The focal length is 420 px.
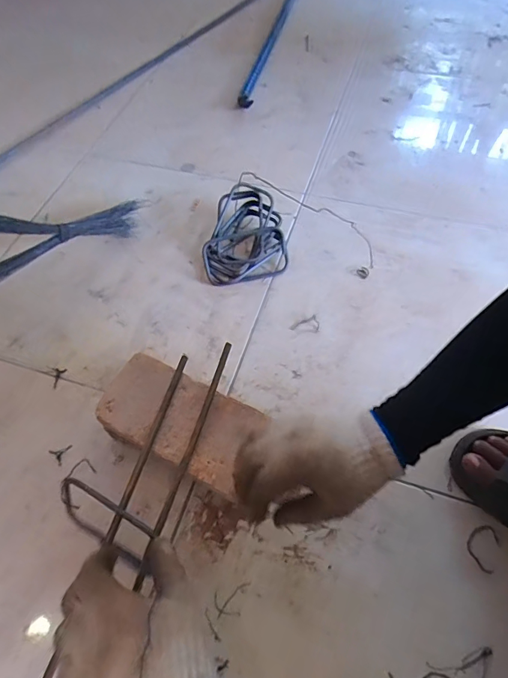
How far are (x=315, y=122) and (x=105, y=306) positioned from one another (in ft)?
2.113

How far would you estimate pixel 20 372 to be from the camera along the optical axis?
2.158 feet

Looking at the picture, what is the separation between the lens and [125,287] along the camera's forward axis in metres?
0.743

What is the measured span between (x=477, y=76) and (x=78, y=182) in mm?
1001

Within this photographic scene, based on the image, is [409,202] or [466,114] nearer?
[409,202]

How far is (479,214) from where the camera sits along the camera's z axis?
793 millimetres

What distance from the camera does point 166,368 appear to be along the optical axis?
0.541m

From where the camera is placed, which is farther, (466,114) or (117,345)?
(466,114)

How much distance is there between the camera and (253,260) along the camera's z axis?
73.4 centimetres

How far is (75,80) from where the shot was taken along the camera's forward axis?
61.56 inches

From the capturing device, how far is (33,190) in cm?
91.0

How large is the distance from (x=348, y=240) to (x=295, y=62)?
635mm

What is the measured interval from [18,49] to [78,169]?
0.891 meters

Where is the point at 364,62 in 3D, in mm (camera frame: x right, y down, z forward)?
(279, -697, 1068)

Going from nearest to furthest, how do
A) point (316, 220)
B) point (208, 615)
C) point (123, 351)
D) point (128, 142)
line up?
1. point (208, 615)
2. point (123, 351)
3. point (316, 220)
4. point (128, 142)

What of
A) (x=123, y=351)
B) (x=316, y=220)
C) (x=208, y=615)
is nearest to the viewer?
(x=208, y=615)

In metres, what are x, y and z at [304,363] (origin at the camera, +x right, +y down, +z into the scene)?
(0.077, 0.037, 0.653)

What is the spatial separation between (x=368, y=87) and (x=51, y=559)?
1.128 metres

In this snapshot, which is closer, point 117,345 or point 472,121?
point 117,345

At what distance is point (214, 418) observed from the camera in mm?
510

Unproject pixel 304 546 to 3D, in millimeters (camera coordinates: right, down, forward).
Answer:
(62, 254, 520)

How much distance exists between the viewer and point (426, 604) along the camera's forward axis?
482 mm

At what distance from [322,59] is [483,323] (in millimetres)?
968
